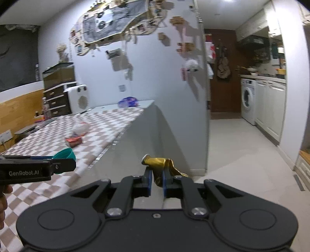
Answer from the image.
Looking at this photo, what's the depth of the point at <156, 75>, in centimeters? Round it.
106
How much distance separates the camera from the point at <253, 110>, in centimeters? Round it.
215
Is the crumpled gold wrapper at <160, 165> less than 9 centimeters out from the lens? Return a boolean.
false
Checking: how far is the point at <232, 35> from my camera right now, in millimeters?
2324
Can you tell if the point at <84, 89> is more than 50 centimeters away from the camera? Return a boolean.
true
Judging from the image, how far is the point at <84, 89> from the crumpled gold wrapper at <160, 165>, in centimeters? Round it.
117
